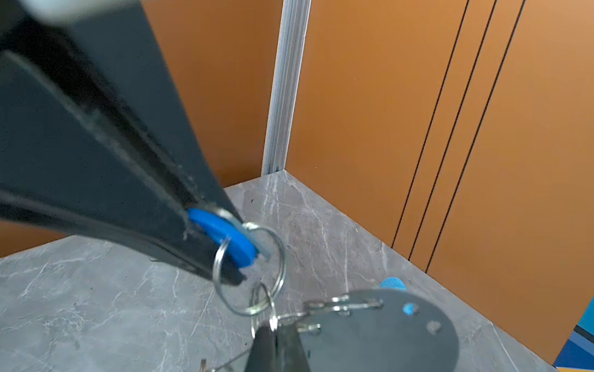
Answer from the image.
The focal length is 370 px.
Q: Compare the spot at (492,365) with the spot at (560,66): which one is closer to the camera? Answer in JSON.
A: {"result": "spot at (560,66)"}
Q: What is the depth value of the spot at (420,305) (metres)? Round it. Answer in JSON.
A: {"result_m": 0.11}
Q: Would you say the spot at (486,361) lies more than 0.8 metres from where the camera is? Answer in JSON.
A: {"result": false}
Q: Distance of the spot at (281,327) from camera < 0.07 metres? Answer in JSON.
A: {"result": false}
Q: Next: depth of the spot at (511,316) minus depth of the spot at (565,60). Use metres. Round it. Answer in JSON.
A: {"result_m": 0.14}
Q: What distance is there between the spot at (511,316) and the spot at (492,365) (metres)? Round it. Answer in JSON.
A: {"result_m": 0.09}
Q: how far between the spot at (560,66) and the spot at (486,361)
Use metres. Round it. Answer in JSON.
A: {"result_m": 0.40}
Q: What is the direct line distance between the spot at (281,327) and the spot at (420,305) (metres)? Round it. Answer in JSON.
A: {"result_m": 0.04}
